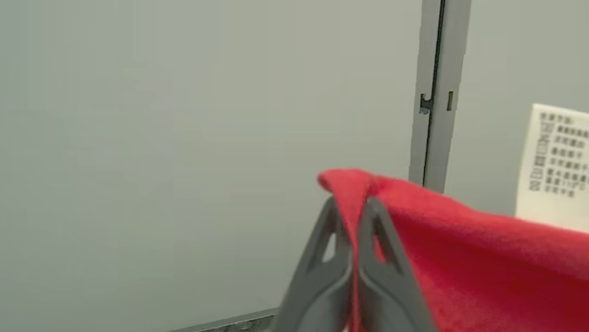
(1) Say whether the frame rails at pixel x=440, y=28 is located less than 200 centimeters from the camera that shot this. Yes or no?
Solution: yes
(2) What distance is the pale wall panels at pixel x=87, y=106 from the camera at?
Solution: 61.6 centimeters or so.
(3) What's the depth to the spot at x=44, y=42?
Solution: Somewhere near 56.6 centimeters.
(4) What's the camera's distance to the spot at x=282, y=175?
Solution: The spot at x=282, y=175 sits about 72.1 centimeters away.
